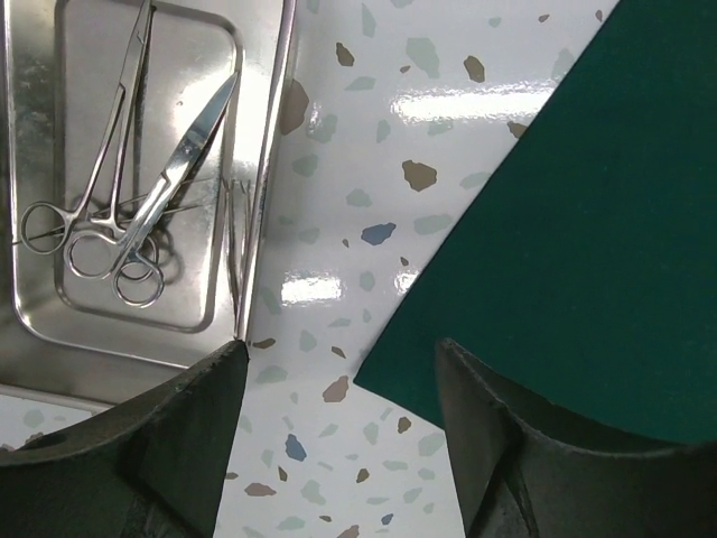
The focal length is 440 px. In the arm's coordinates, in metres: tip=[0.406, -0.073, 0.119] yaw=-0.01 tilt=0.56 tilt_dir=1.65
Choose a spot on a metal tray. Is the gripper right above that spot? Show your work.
Metal tray: pixel (75, 344)
Where the gripper would land: (358, 265)
Gap right in the image ≈ -0.175 m
Gap up in the image ≈ -0.055 m
Image right, in the arm's axes = (cos(yaw), sin(yaw)) = (cos(-0.01), sin(-0.01)) = (1.000, -0.010)
Image up, in the arm's axes = (-sin(yaw), cos(yaw)) = (0.010, 1.000)
Move = gap right * image right + gap up * image up = -0.175 * (1.000, -0.010) + (-0.055) * (0.010, 1.000) = (-0.176, -0.053) m
Goal = tip + move = (0.406, -0.073) + (-0.176, -0.053) = (0.230, -0.126) m
Length of the move = sqrt((-0.176)^2 + (-0.053)^2) = 0.184 m
Lined up (within 0.02 m)? 0.184 >= 0.02, so no
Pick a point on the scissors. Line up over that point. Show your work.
Scissors: pixel (126, 247)
Where the gripper would land: (358, 265)
Gap right in the image ≈ -0.134 m
Gap up in the image ≈ 0.009 m
Image right, in the arm's axes = (cos(yaw), sin(yaw)) = (cos(-0.01), sin(-0.01)) = (1.000, -0.010)
Image up, in the arm's axes = (-sin(yaw), cos(yaw)) = (0.010, 1.000)
Move = gap right * image right + gap up * image up = -0.134 * (1.000, -0.010) + 0.009 * (0.010, 1.000) = (-0.134, 0.010) m
Goal = tip + move = (0.406, -0.073) + (-0.134, 0.010) = (0.272, -0.063) m
Length of the move = sqrt((-0.134)^2 + 0.010^2) = 0.134 m
Lined up before the move (within 0.02 m)? 0.134 >= 0.02, so no
